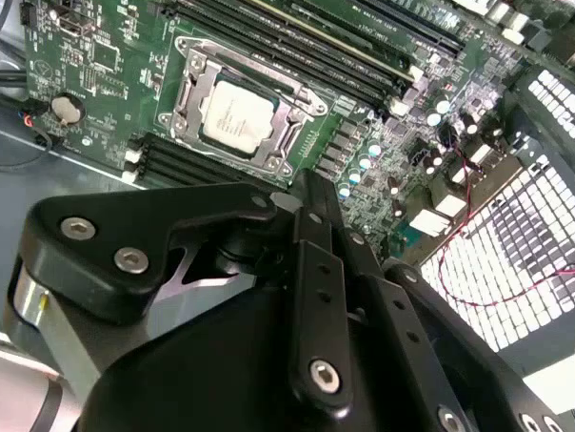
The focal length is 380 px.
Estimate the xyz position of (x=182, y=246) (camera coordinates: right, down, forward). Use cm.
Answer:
(-2.7, 0.8, 9.6)

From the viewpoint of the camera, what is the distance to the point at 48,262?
0.07m

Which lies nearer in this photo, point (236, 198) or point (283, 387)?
point (283, 387)

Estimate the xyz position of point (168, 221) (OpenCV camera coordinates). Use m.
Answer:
(-0.028, 0.001, 0.089)

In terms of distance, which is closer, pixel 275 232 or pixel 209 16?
pixel 275 232

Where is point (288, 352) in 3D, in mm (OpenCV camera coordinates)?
(0, 24, 67)

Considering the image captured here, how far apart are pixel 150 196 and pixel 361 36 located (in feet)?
0.81

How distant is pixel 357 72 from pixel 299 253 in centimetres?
24.0

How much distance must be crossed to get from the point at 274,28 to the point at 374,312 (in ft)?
0.83

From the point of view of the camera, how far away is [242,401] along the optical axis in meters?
0.06

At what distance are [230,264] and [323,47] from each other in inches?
9.09

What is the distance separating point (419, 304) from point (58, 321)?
93 millimetres

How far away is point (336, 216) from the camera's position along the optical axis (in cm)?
13.8

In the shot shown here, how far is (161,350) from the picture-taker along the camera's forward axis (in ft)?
0.21

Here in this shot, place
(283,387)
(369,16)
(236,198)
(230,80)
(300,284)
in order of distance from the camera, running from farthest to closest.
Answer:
(230,80) > (369,16) > (236,198) > (300,284) > (283,387)

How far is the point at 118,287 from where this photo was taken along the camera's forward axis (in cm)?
6.8

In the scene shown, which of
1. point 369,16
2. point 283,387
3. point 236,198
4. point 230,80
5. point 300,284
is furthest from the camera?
point 230,80

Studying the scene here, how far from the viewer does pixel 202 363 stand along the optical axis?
6.5cm

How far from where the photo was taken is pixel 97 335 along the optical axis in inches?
2.75

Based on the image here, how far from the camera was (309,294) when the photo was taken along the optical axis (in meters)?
0.08

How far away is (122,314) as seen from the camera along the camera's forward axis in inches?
2.83

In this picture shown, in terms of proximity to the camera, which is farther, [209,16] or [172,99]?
[172,99]

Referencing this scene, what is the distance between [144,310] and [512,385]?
0.09 metres
